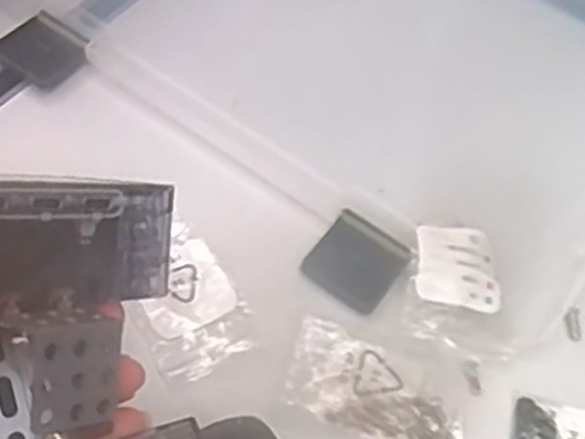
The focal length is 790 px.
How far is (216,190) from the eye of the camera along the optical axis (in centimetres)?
37.5

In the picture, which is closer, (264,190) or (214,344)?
(214,344)

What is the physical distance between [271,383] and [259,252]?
65 millimetres

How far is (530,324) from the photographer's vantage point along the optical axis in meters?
0.37

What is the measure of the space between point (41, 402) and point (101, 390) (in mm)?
16

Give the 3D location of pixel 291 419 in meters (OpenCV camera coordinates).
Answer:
(-0.001, 0.081, 0.320)

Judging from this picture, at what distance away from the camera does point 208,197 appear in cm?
37.1

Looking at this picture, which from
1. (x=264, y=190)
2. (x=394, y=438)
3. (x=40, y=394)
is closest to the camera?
(x=40, y=394)

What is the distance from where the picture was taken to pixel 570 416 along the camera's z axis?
34.2 cm

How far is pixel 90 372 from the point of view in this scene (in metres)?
0.18

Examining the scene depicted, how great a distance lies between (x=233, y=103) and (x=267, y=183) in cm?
4.9

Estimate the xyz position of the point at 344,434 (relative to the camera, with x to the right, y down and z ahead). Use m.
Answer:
(0.021, 0.087, 0.323)

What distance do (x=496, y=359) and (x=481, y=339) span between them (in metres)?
0.01

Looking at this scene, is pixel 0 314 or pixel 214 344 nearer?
pixel 0 314

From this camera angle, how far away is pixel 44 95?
38.8cm

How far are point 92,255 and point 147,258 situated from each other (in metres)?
0.02

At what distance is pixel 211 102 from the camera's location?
1.324ft

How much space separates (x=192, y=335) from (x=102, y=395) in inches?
5.69

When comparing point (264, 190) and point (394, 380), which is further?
point (264, 190)

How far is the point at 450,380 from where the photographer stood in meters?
0.34

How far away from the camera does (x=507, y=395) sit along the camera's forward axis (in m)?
0.35

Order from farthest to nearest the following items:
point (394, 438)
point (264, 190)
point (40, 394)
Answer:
point (264, 190) > point (394, 438) > point (40, 394)

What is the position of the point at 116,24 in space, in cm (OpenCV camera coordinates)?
(-9.7, -10.7, 43.1)
